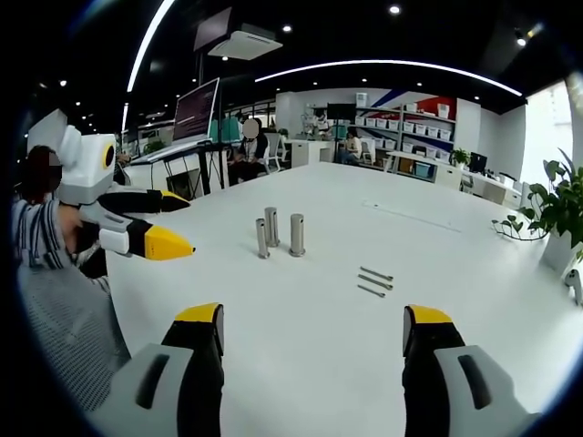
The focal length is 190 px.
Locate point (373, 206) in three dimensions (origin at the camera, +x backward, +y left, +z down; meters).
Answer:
(-0.504, -0.193, -0.044)

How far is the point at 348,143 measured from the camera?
3824mm

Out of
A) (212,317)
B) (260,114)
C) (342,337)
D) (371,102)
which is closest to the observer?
(212,317)

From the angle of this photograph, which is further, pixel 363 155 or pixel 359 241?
pixel 363 155

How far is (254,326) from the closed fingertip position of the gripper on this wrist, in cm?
9.2

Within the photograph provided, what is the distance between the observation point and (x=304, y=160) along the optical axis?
339.9 cm

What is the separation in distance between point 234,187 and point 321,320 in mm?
576

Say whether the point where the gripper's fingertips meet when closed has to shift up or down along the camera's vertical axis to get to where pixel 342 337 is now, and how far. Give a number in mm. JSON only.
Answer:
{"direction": "down", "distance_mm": 57}

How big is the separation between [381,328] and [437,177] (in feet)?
9.252

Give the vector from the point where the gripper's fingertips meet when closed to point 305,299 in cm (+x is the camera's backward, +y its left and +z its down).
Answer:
(-9.3, 0.0, 3.2)

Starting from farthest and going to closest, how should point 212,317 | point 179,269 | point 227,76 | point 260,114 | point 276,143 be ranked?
point 260,114, point 276,143, point 227,76, point 179,269, point 212,317

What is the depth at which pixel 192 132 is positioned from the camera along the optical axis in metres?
0.606

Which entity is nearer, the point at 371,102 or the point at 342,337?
the point at 342,337

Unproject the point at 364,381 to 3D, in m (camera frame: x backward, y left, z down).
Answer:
(-0.121, -0.056, 0.143)

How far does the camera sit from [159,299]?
7.50 inches

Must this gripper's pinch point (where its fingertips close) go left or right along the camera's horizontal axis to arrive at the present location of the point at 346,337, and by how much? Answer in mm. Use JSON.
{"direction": "right", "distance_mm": 41}

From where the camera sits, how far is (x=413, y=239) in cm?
34.4

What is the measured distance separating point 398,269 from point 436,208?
0.392 m

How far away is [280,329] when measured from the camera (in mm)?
180

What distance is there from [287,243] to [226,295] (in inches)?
5.75

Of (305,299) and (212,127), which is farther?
(212,127)

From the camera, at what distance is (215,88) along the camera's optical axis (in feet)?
1.731

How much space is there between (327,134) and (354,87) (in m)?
2.239

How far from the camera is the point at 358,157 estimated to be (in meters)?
3.949

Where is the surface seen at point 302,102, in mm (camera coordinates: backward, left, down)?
(-5352, -6, -3868)

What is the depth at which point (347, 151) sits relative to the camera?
12.621 ft

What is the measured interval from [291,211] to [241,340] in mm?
332
